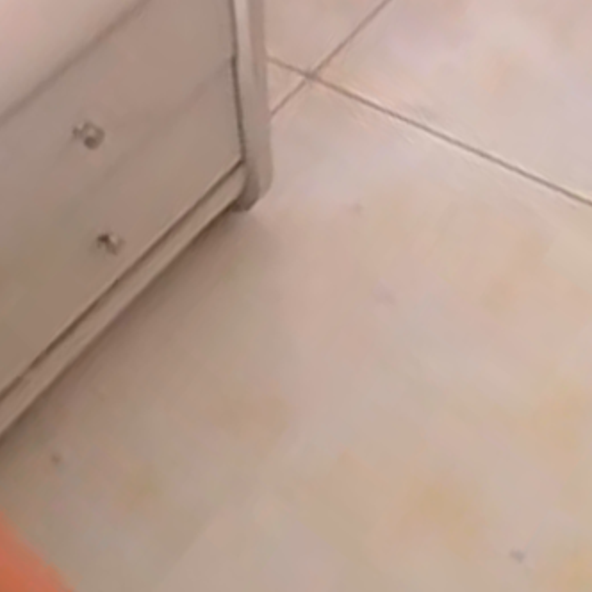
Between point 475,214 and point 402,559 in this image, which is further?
point 475,214

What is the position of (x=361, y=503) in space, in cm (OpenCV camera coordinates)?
(5.6, 17.8, 113.3)

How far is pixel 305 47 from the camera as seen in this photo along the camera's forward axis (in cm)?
146.5

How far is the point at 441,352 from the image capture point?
1270 mm

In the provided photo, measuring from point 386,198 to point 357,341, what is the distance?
18.5 cm

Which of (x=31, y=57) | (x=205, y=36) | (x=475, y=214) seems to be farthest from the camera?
(x=475, y=214)

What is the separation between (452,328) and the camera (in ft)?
4.236

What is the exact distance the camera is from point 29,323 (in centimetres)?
108.3

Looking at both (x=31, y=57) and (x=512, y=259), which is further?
(x=512, y=259)

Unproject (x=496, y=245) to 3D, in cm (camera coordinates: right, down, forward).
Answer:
(20.6, -5.2, 135.0)

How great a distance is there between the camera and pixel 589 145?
1455mm

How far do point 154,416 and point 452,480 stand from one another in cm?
27.8

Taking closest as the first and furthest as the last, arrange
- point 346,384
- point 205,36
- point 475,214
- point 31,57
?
point 31,57
point 205,36
point 346,384
point 475,214

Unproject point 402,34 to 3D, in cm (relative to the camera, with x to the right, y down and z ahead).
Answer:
(12.0, -29.5, 147.7)

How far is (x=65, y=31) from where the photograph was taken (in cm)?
98.7

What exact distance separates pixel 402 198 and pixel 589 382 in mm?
289

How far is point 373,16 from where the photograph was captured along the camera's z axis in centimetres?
148.7

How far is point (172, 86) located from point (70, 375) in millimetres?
310

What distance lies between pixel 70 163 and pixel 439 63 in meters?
0.578

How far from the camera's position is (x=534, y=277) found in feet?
4.351

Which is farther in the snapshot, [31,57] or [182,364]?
[182,364]

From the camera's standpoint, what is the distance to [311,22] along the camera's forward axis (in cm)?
147.5

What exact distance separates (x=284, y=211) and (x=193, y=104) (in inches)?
10.39
